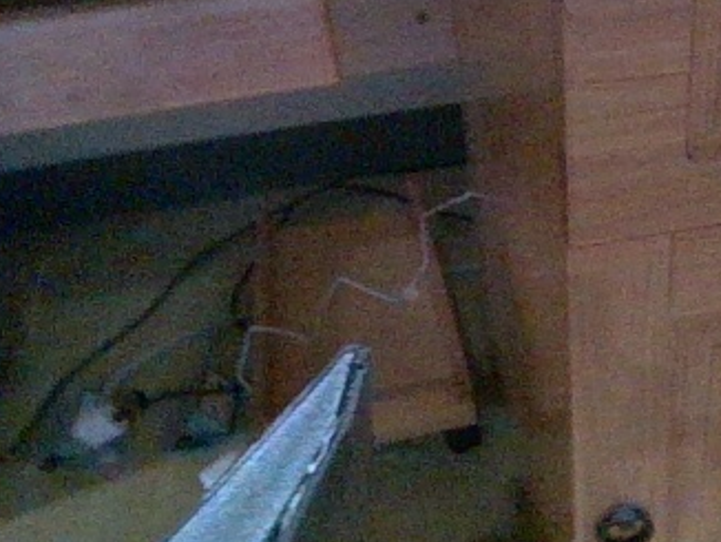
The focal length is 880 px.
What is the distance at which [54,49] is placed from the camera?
38.2 centimetres

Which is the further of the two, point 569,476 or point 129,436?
point 129,436

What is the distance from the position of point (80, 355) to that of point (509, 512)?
60.2cm

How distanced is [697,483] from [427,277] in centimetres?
58.9

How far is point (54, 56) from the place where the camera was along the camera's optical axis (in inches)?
15.10

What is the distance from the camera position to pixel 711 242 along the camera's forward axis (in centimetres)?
46.0

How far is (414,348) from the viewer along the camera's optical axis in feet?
3.37

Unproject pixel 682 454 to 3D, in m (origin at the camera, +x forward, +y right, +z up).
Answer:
(0.561, 0.209, -0.120)

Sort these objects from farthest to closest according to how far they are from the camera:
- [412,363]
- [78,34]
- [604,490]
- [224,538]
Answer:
[412,363], [604,490], [78,34], [224,538]

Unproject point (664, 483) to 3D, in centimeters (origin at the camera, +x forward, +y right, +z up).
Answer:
(57.6, 20.1, -14.1)

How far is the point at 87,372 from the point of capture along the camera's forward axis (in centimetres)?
118.7

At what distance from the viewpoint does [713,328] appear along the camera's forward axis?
497 millimetres

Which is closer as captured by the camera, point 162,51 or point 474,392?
point 162,51

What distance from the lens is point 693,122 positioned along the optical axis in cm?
41.3

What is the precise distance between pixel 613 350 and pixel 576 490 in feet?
0.39

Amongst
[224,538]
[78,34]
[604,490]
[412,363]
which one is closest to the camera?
[224,538]

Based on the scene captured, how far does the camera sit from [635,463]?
0.56 meters

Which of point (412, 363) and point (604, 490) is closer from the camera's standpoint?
point (604, 490)

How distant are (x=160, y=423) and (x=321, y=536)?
3.492 ft

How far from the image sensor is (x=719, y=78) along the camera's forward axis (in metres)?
0.40

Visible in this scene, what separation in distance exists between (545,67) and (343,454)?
0.37 meters

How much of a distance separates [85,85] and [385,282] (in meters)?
0.77

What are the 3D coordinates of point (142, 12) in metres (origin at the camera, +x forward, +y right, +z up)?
(0.376, -0.090, 0.109)
